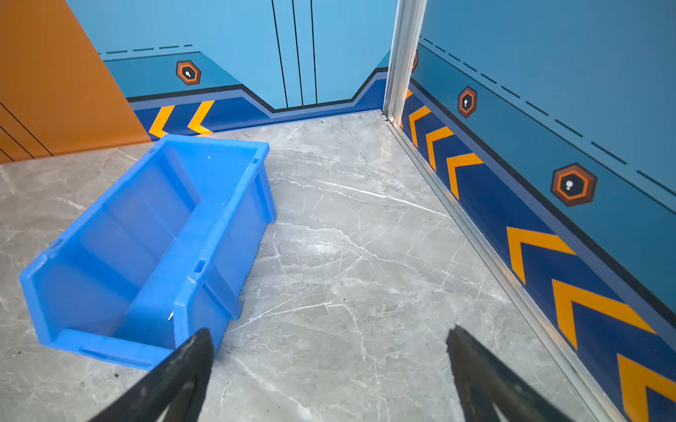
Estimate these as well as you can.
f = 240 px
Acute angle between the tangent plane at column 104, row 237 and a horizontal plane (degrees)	89
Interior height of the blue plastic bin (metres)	0.110
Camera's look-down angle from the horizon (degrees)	49
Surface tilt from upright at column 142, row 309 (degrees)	88
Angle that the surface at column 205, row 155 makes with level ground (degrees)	86
